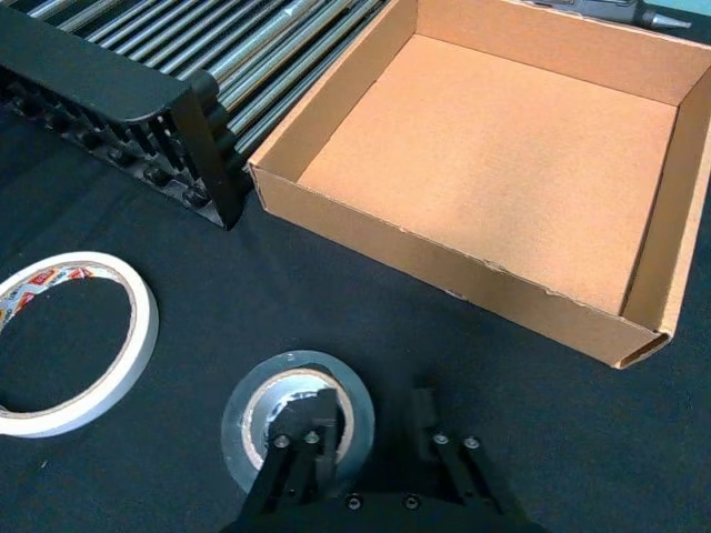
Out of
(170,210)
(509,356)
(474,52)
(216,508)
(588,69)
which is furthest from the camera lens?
(474,52)

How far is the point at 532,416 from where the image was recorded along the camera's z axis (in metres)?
0.188

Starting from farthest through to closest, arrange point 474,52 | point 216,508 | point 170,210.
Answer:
point 474,52
point 170,210
point 216,508

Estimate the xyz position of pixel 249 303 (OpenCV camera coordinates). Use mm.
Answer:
(-55, 16, 222)

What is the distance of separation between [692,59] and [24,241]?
0.407 m

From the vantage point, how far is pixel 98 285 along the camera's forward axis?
232 mm

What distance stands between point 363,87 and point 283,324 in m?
0.175

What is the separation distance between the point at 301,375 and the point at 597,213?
18.2cm

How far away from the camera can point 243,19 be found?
0.339 meters

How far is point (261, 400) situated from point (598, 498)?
0.141m

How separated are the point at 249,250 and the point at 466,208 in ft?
0.403

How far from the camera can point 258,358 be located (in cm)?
20.7

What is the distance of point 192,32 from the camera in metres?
0.327

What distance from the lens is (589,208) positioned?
0.796 ft

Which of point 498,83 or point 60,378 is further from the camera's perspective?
point 498,83

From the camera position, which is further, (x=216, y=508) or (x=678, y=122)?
(x=678, y=122)

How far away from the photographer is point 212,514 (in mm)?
174

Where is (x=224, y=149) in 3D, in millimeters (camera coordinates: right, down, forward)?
(-66, -62, 217)

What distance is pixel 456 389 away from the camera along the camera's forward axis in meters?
0.195

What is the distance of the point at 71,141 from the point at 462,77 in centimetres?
26.9

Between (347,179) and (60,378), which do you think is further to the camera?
(347,179)

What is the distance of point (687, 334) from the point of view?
0.203 metres

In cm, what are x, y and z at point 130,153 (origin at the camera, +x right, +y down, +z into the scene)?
(-13.7, -7.2, 26.1)
